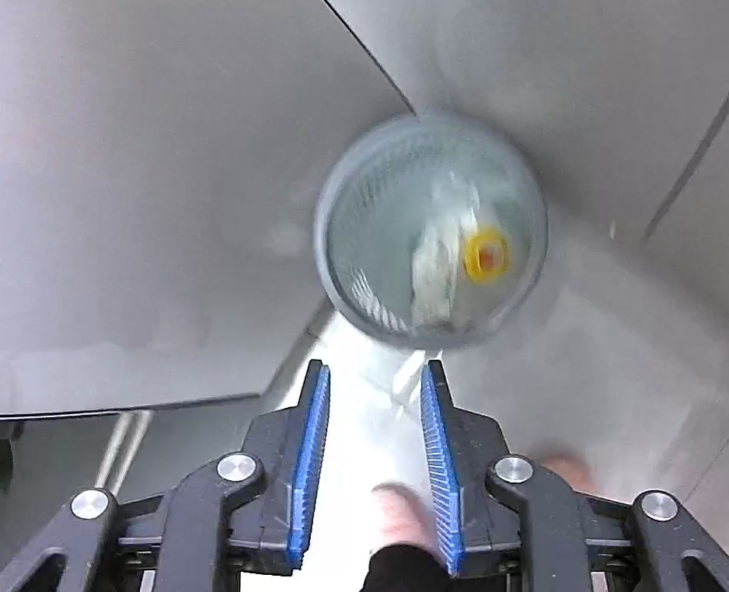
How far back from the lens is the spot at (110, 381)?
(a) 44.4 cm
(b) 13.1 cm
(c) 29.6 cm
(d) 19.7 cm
a
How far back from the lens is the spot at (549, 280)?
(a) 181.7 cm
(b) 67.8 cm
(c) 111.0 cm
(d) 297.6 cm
b
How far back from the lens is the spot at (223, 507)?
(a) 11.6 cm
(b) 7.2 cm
b
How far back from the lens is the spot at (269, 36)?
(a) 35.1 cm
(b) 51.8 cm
a
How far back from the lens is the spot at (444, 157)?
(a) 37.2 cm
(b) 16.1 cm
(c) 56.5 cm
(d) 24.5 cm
c
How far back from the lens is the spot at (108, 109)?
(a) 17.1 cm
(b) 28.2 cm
b
